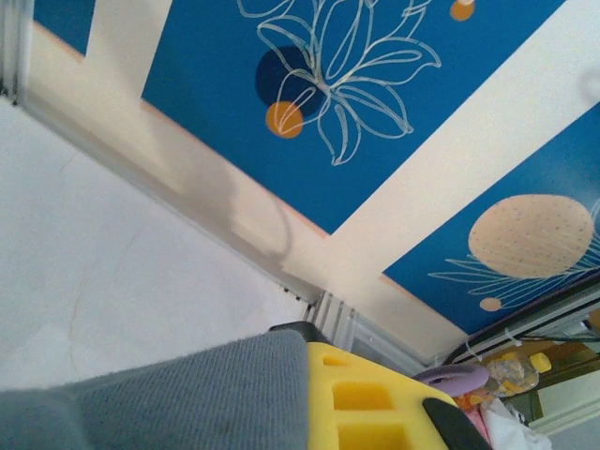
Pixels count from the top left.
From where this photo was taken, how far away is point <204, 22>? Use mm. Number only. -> 533
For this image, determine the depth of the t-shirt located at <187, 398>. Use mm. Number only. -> 64
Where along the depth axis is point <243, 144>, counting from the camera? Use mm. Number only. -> 630
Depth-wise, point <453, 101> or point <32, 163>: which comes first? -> point <453, 101>
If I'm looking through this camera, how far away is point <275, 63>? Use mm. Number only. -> 538
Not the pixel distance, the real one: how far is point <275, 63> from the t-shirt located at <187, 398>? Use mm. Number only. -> 544
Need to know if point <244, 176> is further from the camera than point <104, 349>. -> yes
